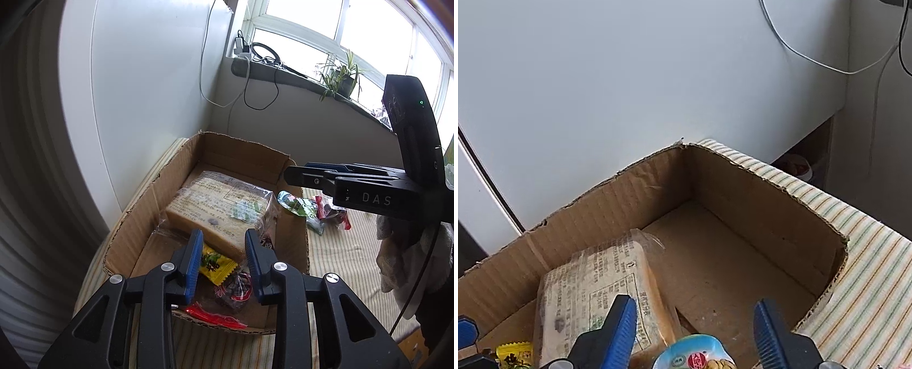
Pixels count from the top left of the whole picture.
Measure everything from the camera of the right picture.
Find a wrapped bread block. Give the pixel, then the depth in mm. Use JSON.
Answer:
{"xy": [593, 291], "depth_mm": 187}

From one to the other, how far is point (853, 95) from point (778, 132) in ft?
0.74

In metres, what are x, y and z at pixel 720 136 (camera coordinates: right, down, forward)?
(0.046, -0.062, 0.423)

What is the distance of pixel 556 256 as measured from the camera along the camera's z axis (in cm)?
24.5

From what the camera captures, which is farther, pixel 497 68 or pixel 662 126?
pixel 662 126

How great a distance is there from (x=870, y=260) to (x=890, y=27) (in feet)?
1.48

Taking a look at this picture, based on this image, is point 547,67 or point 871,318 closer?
point 871,318

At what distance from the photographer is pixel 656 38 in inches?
11.82

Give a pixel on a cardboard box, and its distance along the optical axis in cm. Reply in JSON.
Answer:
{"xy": [772, 215], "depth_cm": 22.5}

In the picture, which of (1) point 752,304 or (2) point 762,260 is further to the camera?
(2) point 762,260

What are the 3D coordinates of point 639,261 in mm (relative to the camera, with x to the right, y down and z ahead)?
(-28, 46, 197)

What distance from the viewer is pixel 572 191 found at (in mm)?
309

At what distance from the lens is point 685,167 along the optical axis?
0.928 ft

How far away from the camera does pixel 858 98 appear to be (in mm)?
583

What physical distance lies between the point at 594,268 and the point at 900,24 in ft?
1.90

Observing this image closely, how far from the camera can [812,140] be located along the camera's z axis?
0.70m

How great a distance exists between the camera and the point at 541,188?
0.28 m

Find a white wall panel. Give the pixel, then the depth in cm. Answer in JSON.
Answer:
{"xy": [609, 42], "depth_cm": 27.1}

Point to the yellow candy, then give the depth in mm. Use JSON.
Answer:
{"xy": [514, 362], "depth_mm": 175}

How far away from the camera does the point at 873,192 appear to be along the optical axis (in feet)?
2.14

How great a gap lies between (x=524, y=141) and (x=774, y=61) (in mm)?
334
